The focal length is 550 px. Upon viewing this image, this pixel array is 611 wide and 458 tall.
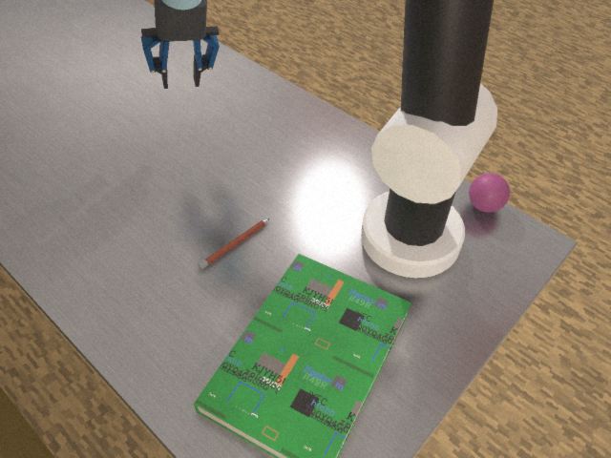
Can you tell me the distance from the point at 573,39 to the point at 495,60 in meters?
0.441

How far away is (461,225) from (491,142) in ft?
4.772

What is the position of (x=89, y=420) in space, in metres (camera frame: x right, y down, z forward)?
(-0.542, 0.480, 1.371)

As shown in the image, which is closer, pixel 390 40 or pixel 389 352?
pixel 389 352

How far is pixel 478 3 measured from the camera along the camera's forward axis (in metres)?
0.480

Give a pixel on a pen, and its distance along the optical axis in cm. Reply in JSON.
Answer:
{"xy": [232, 244], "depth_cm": 75.0}

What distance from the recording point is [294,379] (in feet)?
1.990

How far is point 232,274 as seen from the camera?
2.386ft

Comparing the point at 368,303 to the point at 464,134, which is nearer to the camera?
the point at 464,134

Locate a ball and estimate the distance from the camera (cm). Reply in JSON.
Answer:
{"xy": [489, 192], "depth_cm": 76.3}

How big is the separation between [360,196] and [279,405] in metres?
0.354

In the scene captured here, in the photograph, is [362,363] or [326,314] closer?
[362,363]

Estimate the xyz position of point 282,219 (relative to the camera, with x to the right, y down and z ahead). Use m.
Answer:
(-0.034, -0.013, 0.790)

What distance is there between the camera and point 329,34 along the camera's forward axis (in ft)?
8.382

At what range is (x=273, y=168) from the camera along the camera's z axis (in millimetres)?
860

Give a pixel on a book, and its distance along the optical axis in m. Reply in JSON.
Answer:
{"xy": [305, 363], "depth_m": 0.619}

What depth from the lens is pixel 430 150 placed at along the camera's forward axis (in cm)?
57.0

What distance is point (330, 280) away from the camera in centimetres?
69.3

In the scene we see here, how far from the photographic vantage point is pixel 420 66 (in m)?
0.530

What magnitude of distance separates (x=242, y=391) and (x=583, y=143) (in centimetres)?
192.1
